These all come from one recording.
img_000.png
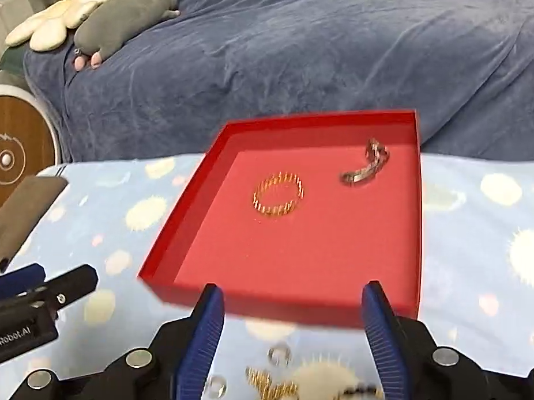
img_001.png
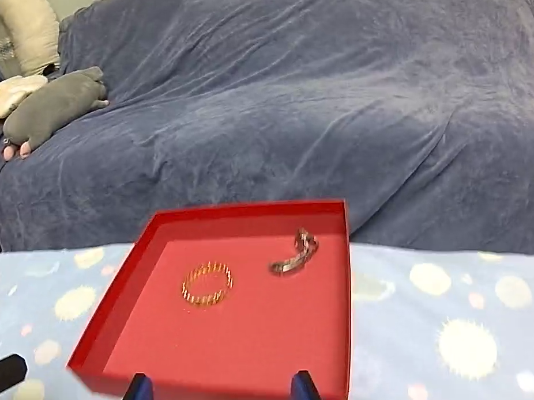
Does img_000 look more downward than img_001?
yes
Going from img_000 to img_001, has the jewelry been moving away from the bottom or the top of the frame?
the top
